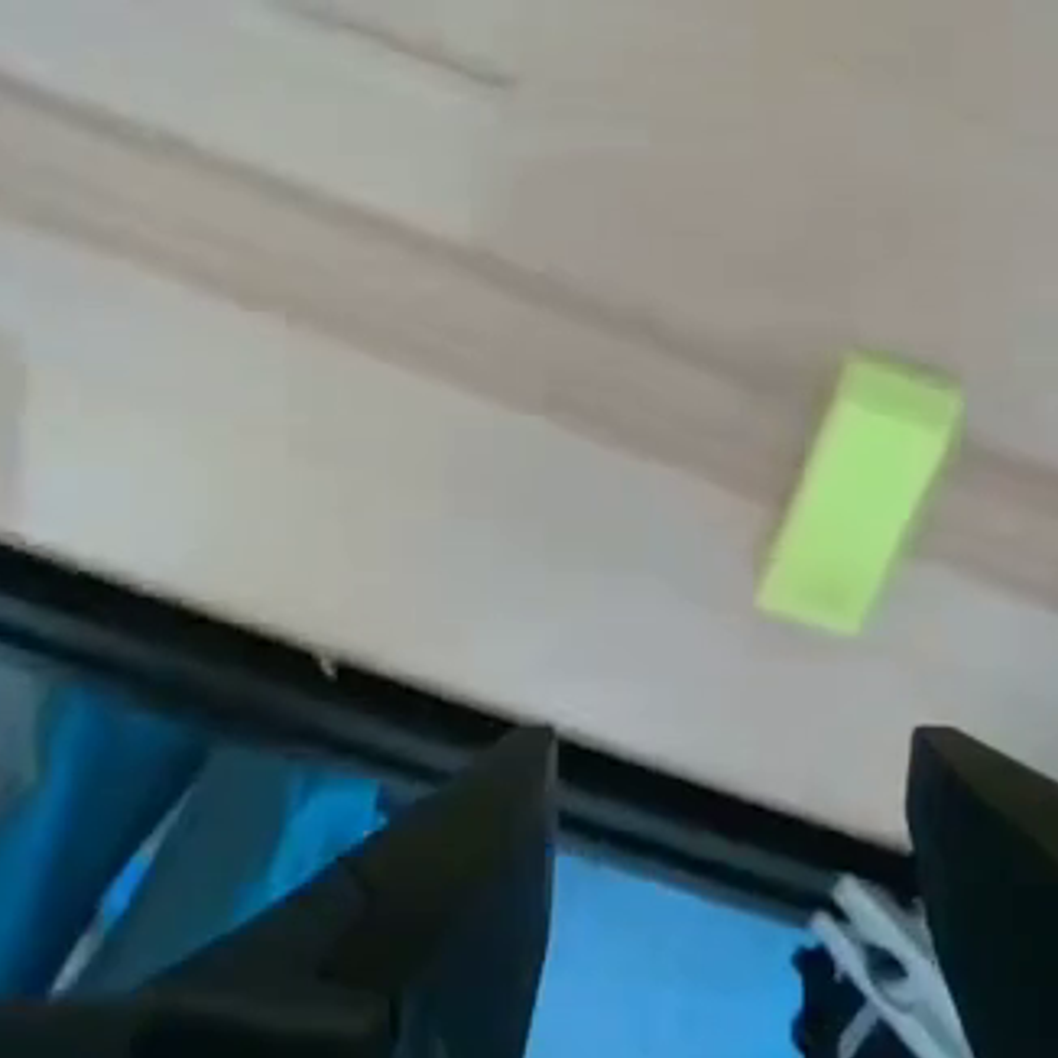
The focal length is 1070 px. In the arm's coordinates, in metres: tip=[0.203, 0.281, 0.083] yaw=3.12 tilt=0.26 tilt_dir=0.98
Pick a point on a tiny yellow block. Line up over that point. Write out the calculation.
Tiny yellow block: pixel (858, 494)
Going straight down, the gripper lands at: (775, 413)
Error right in the image ≈ 0.015 m
Error up in the image ≈ -0.011 m
Image right, in the arm's axes = (cos(yaw), sin(yaw)) = (cos(3.12), sin(3.12)) = (-1.000, 0.022)
Image up, in the arm's axes = (-sin(yaw), cos(yaw)) = (-0.022, -1.000)
Move = error right × image right + error up × image up = 0.015 × (-1.000, 0.022) + (-0.011) × (-0.022, -1.000) = (-0.015, 0.011) m
Target = tip + move = (0.203, 0.281) + (-0.015, 0.011) = (0.188, 0.292) m
Length of the move = √((-0.015)² + 0.011²) = 0.019 m
Lined up before the move (within 0.02 m)? 0.019 < 0.02, so yes
